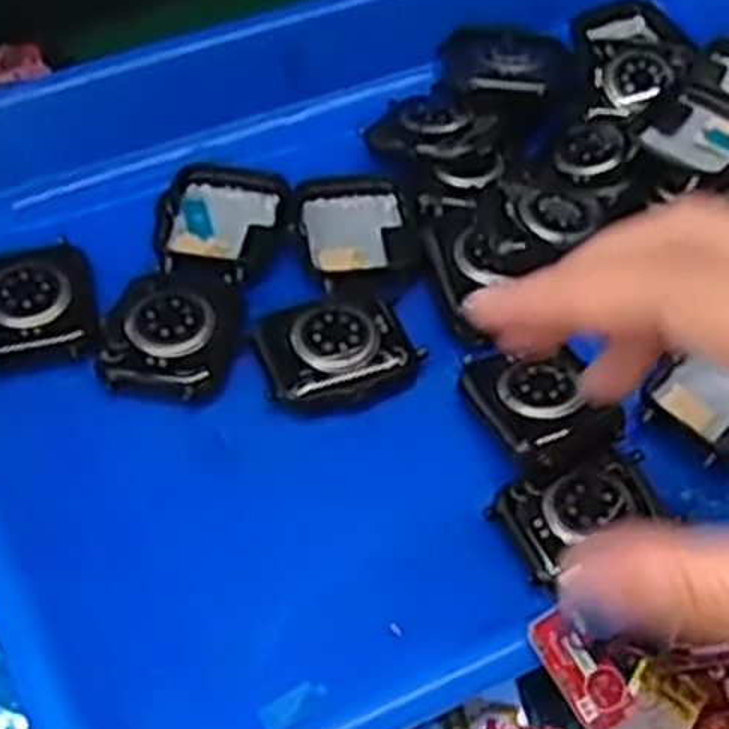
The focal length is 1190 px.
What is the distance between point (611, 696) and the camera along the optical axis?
26.1cm

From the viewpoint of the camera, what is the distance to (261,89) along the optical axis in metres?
0.418

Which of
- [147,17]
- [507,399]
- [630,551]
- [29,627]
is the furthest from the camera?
[147,17]

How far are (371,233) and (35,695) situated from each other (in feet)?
0.595

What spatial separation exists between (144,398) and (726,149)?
19.8 centimetres

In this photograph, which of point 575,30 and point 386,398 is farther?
point 575,30

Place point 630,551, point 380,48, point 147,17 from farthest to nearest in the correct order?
point 147,17
point 380,48
point 630,551

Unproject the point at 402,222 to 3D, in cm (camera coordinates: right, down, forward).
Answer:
(1.2, -4.4, 38.1)

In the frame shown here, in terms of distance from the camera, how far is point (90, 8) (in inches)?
35.22

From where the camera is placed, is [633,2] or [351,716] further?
[633,2]

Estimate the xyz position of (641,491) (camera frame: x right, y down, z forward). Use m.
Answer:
(0.074, 0.034, 0.314)

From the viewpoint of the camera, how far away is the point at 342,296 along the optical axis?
1.160 feet

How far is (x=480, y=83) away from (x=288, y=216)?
0.260ft

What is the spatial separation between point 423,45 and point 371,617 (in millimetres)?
221

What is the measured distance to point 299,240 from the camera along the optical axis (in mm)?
371

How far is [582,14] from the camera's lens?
0.437 metres

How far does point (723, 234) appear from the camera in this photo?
0.775 feet

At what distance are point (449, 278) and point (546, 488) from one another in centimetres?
7.3

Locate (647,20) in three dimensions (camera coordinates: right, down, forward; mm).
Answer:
(103, -124, 444)

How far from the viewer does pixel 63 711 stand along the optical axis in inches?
9.94

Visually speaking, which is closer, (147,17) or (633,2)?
(633,2)

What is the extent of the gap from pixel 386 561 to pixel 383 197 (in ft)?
0.426

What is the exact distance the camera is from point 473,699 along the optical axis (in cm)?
28.5
